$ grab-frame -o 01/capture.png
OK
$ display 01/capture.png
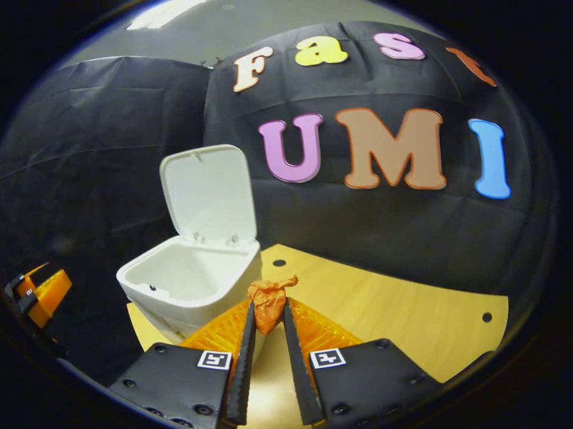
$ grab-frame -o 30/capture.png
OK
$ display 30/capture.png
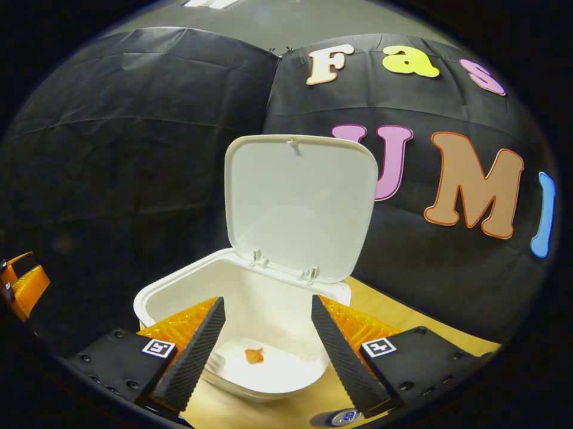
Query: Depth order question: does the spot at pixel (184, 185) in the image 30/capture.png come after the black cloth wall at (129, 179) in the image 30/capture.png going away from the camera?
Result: Yes.
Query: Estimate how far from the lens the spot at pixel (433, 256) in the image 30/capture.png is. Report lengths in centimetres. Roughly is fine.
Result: Roughly 46 centimetres.
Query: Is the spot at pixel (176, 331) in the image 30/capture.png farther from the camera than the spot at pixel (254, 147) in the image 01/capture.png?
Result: No.
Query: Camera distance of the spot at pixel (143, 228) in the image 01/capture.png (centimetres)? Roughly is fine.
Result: Roughly 99 centimetres.
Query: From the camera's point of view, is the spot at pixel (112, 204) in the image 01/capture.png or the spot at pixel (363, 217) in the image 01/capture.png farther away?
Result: The spot at pixel (112, 204) in the image 01/capture.png.
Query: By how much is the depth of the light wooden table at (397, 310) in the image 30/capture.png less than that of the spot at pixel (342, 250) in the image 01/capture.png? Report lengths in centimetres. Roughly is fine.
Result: 26 centimetres.
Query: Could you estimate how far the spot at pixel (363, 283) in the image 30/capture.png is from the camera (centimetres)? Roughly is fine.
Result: Roughly 62 centimetres.
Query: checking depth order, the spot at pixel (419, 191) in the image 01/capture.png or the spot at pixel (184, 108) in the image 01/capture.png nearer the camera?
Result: The spot at pixel (419, 191) in the image 01/capture.png.
